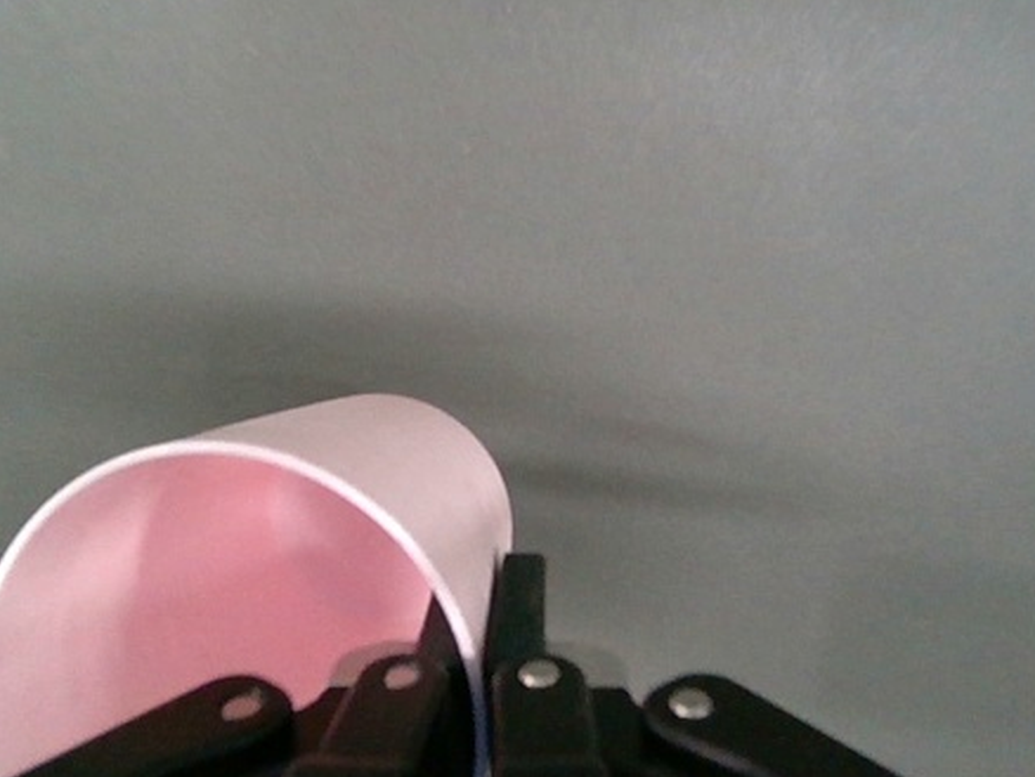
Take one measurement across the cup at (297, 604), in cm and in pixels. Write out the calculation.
Physical size ≈ 7.8 cm
Edge pixels: (0, 562), (482, 630)
Size in the image = √((482 - 0)² + (630 - 562)²) = 487 px
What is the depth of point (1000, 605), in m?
0.28
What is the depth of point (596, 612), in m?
0.28
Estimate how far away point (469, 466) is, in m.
0.20
